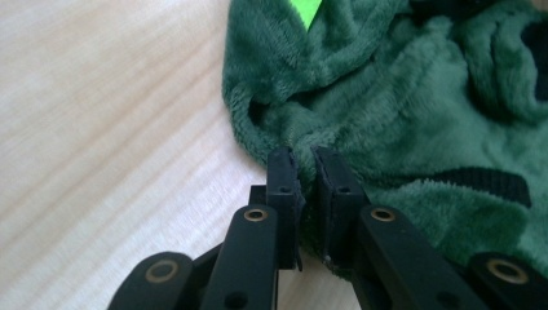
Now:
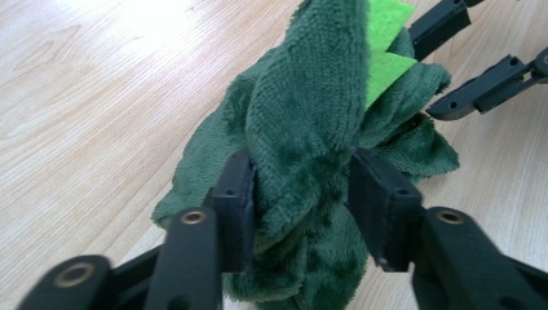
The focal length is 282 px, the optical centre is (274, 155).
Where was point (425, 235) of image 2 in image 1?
on the gripper
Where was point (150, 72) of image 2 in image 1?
out of view
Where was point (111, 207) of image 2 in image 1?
[127, 95]
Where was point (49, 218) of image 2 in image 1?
[39, 100]
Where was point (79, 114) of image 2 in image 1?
out of view
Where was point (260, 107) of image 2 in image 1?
moved
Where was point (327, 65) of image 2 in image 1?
moved
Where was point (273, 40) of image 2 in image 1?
out of view
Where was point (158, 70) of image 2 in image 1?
out of view
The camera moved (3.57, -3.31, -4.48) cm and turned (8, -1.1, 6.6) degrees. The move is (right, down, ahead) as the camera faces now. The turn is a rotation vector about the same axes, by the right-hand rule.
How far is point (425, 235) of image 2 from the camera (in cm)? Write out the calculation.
Match in image 1: it moves with the camera, so can't triangulate
Estimated depth ≈ 6.6 cm
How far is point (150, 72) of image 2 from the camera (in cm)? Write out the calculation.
Match in image 1: out of view, so can't triangulate
Estimated depth ≈ 21.7 cm
